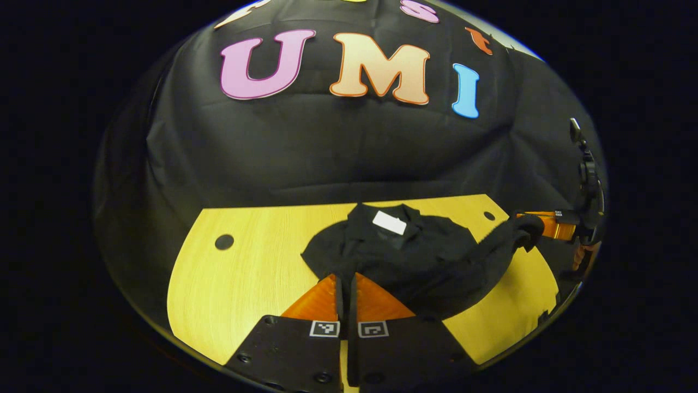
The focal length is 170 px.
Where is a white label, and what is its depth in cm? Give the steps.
Pixel: (389, 222)
Edges: (374, 216), (405, 229)
Span in pixels = sqrt((405 - 374)^2 + (229 - 216)^2) = 34 px
Actual span ≈ 9.1 cm
Depth = focal length * actual span / span in pixels = 170 * 9.1 / 34 = 45.5 cm
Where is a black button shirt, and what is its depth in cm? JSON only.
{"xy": [415, 257], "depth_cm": 33.7}
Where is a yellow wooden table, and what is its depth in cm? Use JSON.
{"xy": [245, 273], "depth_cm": 26.2}
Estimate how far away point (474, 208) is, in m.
0.49
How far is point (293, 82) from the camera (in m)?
0.37
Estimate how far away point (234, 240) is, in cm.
32.8
